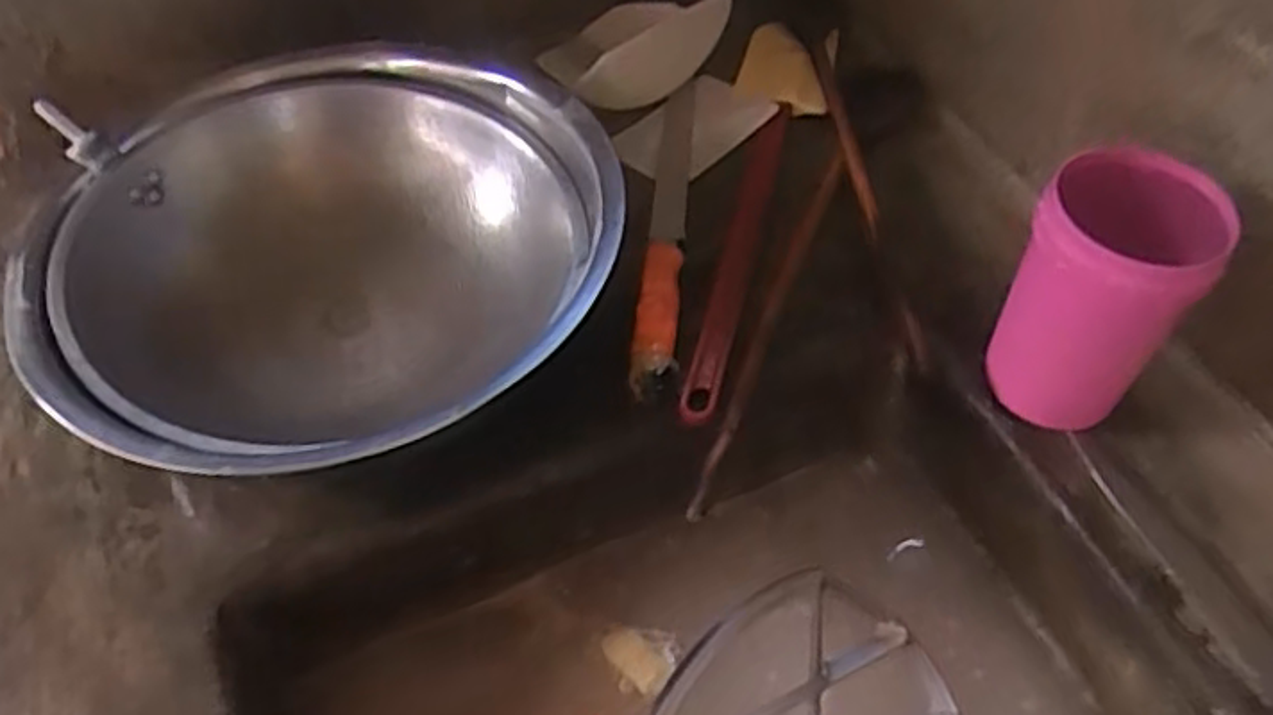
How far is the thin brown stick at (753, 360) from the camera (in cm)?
61.2
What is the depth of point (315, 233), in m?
0.547
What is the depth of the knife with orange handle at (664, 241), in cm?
67.0
